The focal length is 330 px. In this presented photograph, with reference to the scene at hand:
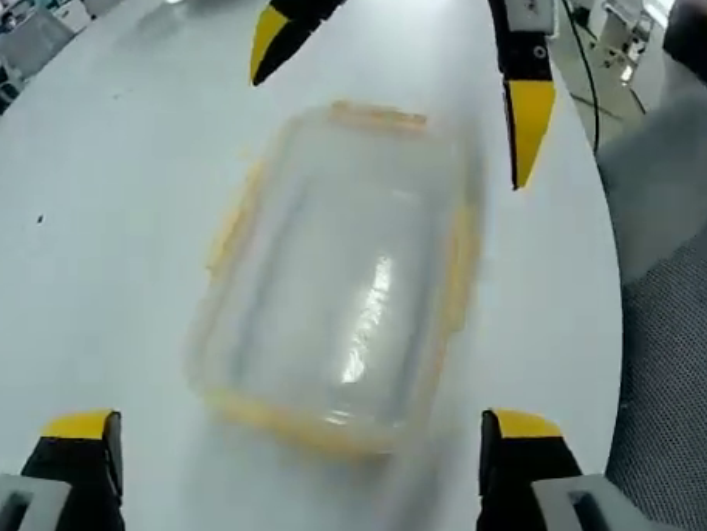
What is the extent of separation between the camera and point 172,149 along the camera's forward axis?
27.6cm

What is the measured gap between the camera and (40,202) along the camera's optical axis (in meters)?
0.262

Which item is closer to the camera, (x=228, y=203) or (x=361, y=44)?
(x=228, y=203)

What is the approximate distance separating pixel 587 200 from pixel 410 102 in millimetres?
197

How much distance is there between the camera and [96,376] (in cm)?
18.5

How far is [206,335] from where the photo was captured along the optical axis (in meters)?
0.203

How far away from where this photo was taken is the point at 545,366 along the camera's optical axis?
0.631 ft

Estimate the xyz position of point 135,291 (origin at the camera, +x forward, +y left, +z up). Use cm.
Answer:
(21.5, 16.9, -2.1)

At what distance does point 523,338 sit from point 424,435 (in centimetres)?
9.3

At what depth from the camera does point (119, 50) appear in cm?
41.7

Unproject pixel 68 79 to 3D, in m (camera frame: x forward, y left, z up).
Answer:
(0.403, 0.580, 0.395)

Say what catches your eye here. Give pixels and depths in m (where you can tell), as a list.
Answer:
- clear plastic food container (334, 282)
- white table (107, 166): 0.274 m
- grey mesh chair (695, 304)

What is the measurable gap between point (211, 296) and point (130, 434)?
0.122 m

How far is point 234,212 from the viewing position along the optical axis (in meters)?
0.242

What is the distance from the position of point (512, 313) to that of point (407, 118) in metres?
0.195

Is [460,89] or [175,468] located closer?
[175,468]

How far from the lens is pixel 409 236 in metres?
0.233

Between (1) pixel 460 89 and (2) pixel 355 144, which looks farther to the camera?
(1) pixel 460 89
